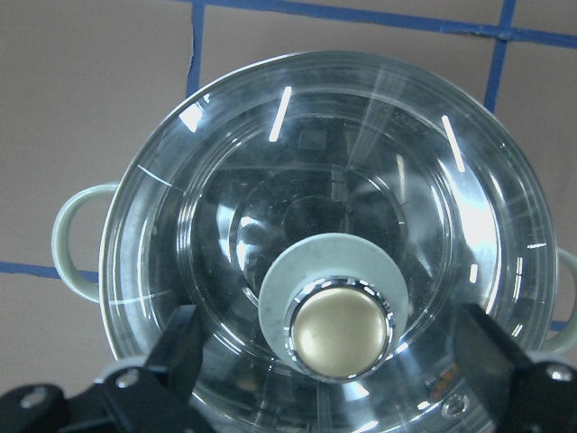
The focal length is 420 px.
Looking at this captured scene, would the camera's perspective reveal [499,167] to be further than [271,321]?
Yes

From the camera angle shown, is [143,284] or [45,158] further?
[45,158]

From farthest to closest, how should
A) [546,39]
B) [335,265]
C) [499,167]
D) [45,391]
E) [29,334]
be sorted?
[29,334]
[546,39]
[499,167]
[335,265]
[45,391]

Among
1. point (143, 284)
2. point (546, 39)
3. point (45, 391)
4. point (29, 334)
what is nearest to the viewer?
point (45, 391)

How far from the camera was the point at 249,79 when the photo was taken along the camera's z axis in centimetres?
20.9

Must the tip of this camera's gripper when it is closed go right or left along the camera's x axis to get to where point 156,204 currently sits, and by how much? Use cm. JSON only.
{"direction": "left", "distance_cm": 8.6}

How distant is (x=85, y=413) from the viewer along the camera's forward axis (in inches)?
3.82

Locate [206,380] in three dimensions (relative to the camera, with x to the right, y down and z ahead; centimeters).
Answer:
(-5.2, 9.5, 24.3)

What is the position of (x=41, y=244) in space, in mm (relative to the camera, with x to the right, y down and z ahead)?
(-219, 26, 361)

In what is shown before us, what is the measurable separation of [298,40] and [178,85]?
0.102 m

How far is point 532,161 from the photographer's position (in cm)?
34.6

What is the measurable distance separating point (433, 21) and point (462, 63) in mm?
40

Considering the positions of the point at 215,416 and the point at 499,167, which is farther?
the point at 215,416

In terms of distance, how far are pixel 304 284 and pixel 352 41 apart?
0.234 m

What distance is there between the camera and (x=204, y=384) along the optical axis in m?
0.241

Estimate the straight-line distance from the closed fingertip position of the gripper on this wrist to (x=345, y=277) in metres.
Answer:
0.018

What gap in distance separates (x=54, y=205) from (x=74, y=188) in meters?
0.023

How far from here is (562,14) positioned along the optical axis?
327 mm

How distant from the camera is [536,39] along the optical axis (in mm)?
330

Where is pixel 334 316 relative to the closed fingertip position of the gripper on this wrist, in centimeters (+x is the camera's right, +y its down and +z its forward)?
(0.3, 0.0, 0.3)

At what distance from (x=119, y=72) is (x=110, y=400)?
0.306 meters

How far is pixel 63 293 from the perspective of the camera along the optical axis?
368mm

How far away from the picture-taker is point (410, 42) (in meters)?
0.332

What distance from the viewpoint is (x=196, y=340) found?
0.460 ft

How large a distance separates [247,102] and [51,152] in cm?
21.9

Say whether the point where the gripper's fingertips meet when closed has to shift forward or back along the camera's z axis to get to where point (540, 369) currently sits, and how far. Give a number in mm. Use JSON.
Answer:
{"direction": "back", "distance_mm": 60}

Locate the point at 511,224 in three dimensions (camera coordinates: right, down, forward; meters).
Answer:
(0.112, 0.005, 0.219)
